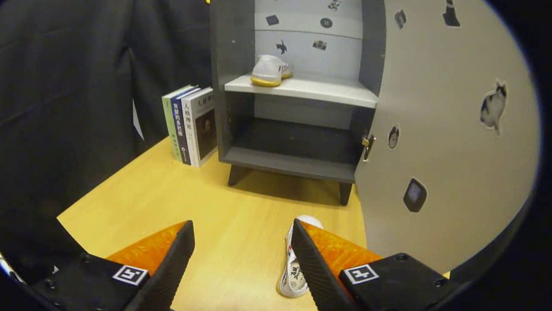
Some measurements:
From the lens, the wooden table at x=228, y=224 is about 45.2 centimetres away.
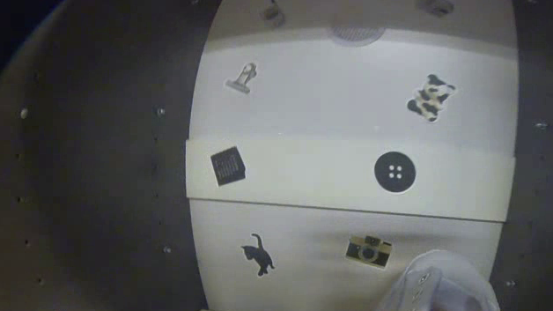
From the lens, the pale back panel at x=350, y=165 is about 25.7 centimetres away.
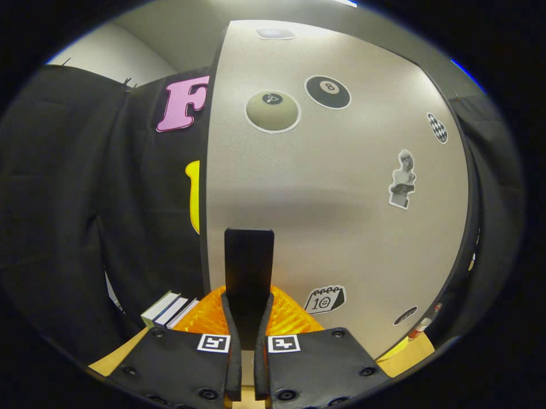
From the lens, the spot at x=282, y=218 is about 15.4 centimetres away.
